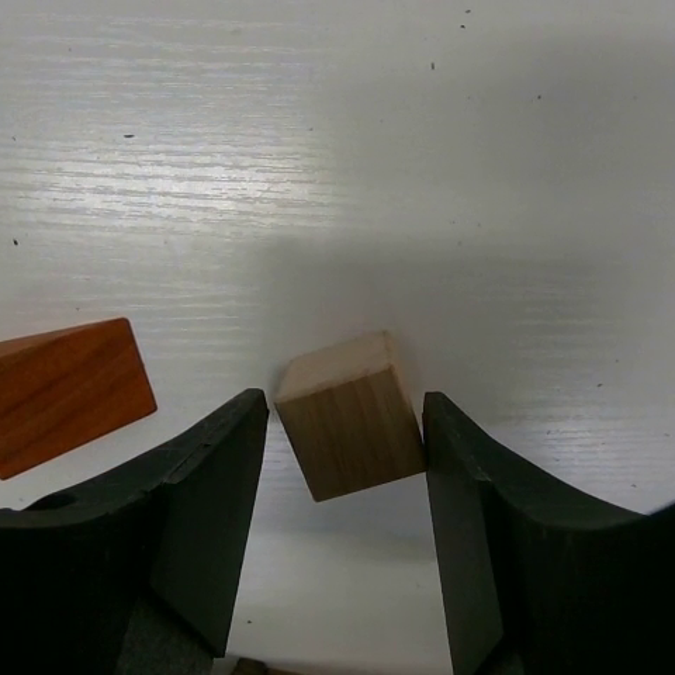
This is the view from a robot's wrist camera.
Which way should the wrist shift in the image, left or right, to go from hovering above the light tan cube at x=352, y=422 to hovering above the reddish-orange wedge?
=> Left
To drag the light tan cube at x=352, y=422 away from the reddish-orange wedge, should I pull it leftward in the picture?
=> No
